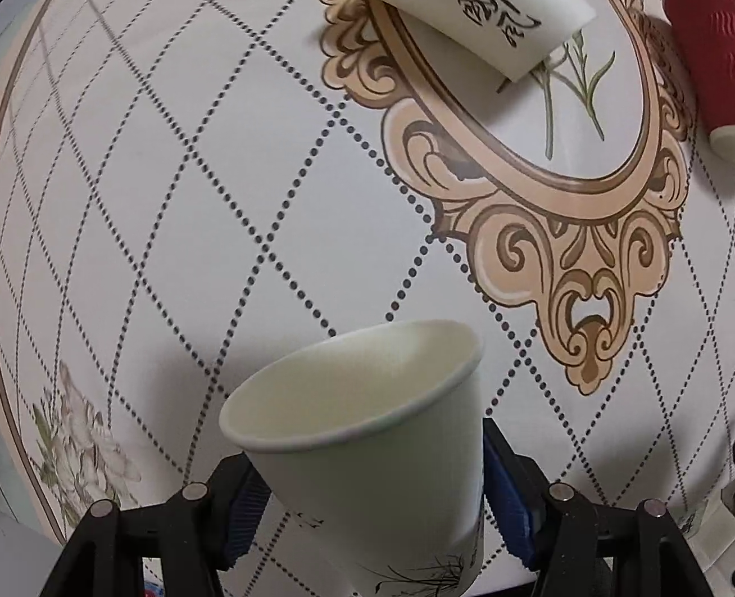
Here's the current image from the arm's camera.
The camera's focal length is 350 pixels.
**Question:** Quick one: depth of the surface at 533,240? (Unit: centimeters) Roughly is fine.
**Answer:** 13 centimeters

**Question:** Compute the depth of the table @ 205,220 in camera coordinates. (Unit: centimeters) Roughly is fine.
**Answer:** 13 centimeters

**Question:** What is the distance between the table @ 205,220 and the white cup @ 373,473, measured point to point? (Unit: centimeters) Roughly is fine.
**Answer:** 12 centimeters

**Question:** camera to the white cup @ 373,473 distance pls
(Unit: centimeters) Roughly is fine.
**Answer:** 6 centimeters

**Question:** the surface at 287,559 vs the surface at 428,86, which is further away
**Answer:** the surface at 287,559

